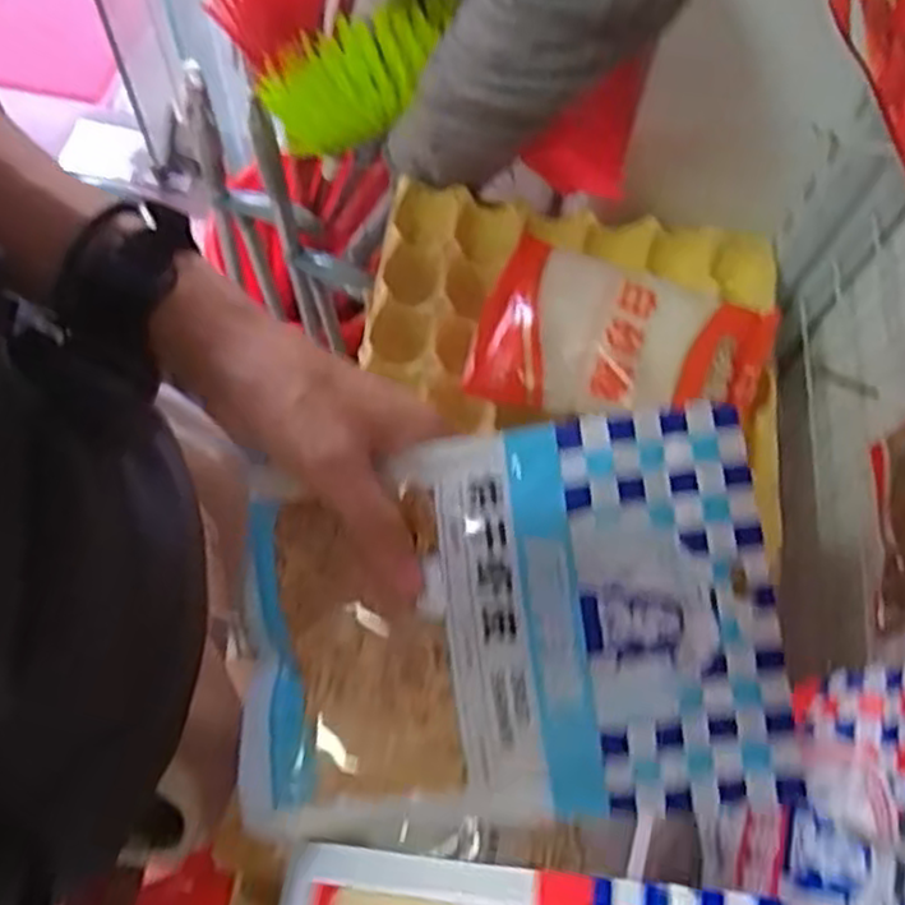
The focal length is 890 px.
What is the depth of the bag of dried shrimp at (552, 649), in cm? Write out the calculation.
Opposite edges: (245, 623), (779, 623)
Real size: about 21.3 cm
Size in the image = 779 - 245 = 534 px
Distance = focal length * real size / size in the image = 890 * 21.3 / 534 = 35.5 cm
